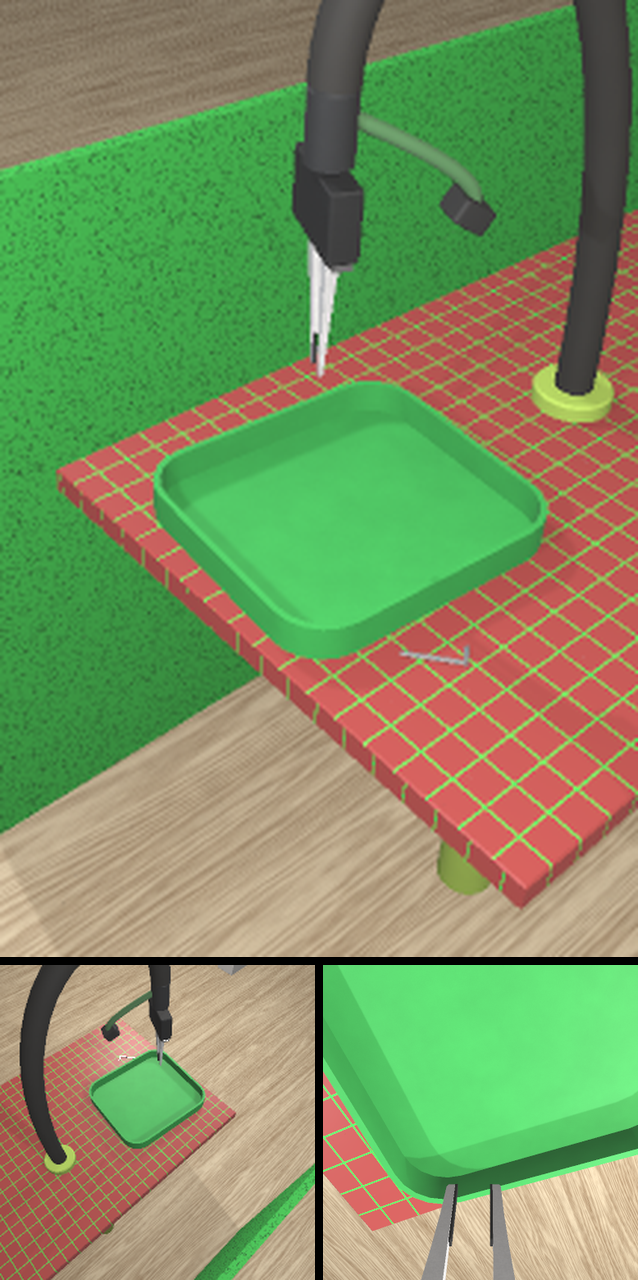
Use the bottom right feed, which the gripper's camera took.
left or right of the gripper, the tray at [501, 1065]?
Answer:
right
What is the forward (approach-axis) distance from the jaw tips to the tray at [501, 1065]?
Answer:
around 17.3 cm
